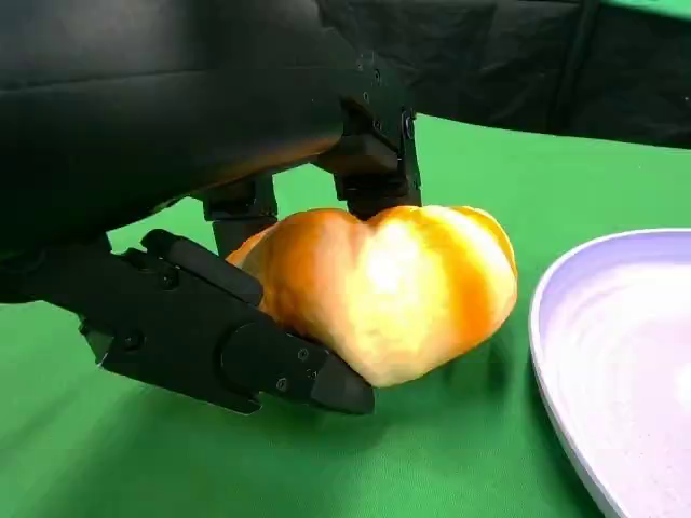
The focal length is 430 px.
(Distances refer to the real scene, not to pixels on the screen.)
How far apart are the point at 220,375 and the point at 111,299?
2.7 cm

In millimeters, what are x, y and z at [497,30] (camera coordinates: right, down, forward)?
(222, -352, 641)

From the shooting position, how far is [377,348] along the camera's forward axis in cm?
11.1

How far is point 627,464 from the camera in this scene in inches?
5.00

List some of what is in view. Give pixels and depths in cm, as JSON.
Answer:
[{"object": "orange-and-cream bread roll", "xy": [395, 290], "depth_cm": 11.3}]

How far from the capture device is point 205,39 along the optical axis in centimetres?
6.5

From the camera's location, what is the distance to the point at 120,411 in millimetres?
145

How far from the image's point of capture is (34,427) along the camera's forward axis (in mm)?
140

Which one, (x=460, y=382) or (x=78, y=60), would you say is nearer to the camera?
(x=78, y=60)

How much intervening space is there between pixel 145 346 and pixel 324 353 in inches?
1.62

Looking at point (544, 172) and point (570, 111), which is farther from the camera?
point (570, 111)

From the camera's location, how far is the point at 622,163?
0.342 meters

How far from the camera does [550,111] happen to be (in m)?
0.677

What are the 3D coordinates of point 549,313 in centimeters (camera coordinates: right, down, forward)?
(7.6, 2.1, 16.4)

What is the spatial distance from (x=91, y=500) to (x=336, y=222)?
106 mm

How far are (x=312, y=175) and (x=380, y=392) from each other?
0.208m

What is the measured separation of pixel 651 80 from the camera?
0.616m
